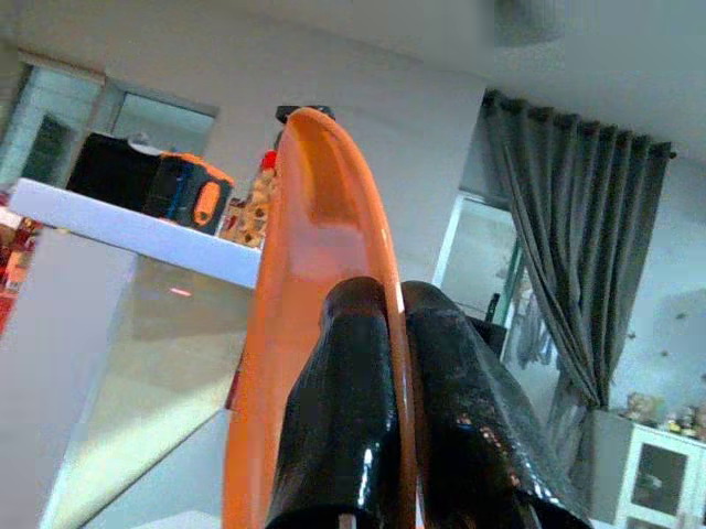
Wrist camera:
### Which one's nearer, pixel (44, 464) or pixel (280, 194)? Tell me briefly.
Looks like pixel (280, 194).

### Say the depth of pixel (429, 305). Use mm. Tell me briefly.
76mm or so.

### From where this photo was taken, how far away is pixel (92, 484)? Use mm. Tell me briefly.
Approximately 458mm.

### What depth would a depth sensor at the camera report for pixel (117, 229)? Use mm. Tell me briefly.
Around 432mm.

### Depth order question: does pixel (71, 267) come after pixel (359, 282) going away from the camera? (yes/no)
Yes.

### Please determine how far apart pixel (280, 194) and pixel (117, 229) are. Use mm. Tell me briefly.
approx 324mm

